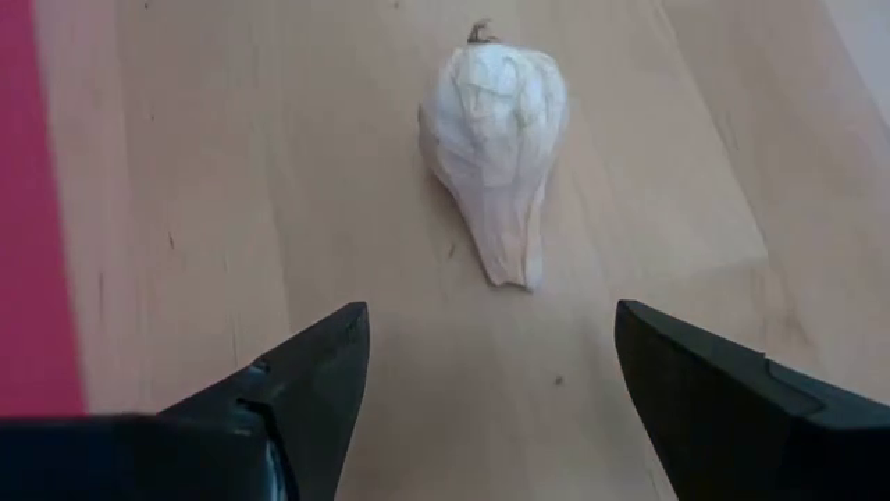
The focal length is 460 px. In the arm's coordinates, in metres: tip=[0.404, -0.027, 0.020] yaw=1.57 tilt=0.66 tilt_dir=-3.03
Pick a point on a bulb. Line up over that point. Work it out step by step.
Bulb: at (495, 132)
Going straight down, the gripper lands at: (486, 337)
Gap right in the image ≈ 0.003 m
Gap up in the image ≈ 0.044 m
Image right, in the arm's axes = (cos(yaw), sin(yaw)) = (cos(1.57), sin(1.57)) = (0.001, 1.000)
Image up, in the arm's axes = (-sin(yaw), cos(yaw)) = (-1.000, 0.001)
Move = gap right × image right + gap up × image up = 0.003 × (0.001, 1.000) + 0.044 × (-1.000, 0.001) = (-0.044, 0.003) m
Target = tip + move = (0.404, -0.027) + (-0.044, 0.003) = (0.360, -0.024) m
Length of the move = √((-0.044)² + 0.003²) = 0.044 m
Already lined up (within 0.02 m)? 0.044 ≥ 0.02, so no
